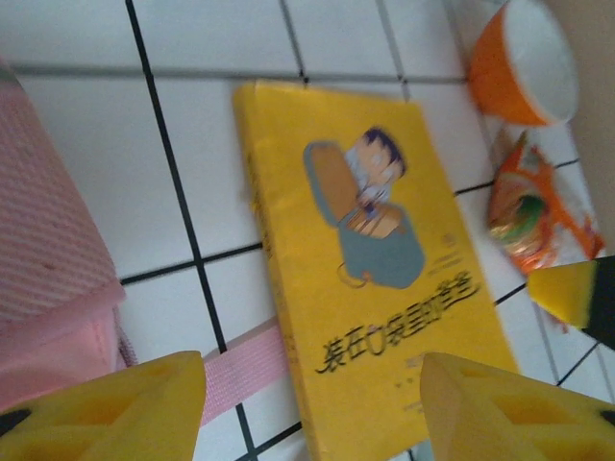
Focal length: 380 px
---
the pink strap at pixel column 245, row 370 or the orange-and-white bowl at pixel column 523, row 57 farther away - the orange-and-white bowl
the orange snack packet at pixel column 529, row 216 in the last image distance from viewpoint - 32.2 cm
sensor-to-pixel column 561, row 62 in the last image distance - 36.2 cm
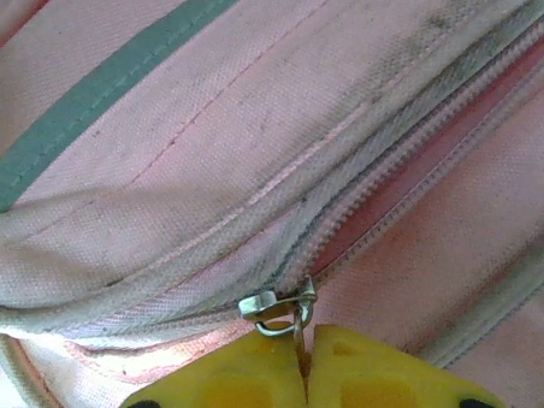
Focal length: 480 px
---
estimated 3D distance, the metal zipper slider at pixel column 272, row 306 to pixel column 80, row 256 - 4.0 cm
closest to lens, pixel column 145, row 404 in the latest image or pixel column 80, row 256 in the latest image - pixel column 145, row 404 in the latest image
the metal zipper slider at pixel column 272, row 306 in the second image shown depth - 8.6 cm
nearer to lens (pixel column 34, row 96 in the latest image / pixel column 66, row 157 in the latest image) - pixel column 66, row 157 in the latest image
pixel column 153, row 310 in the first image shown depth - 17.6 cm
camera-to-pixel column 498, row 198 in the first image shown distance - 33.0 cm
